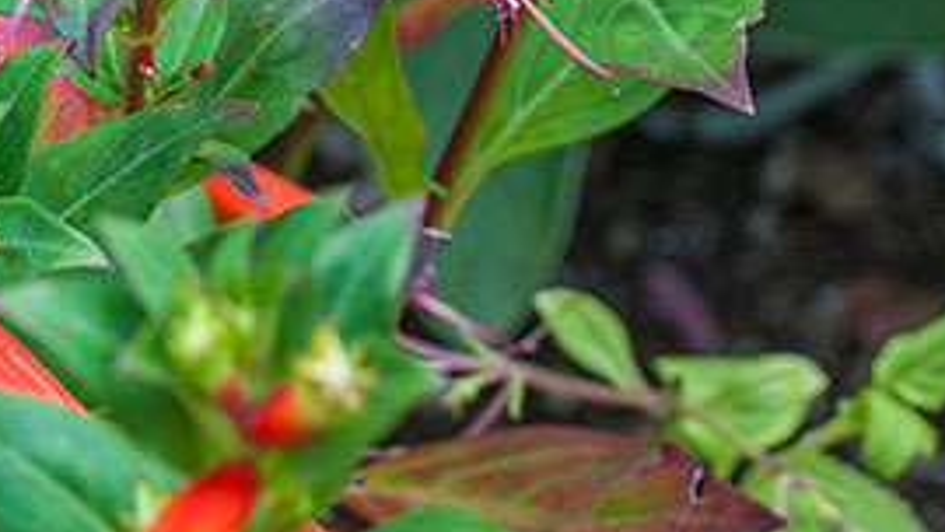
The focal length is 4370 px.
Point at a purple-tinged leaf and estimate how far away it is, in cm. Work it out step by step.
Location: (575, 505)
Edges: (362, 484), (771, 526)
Size in pixels = √((771 − 362)² + (526 − 484)²) = 411 px
Physical size ≈ 3.0 cm
Depth = focal length × physical size / size in pixels = 4370 × 3.0 / 411 = 31.9 cm
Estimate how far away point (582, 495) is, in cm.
31.8
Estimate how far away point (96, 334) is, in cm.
26.6
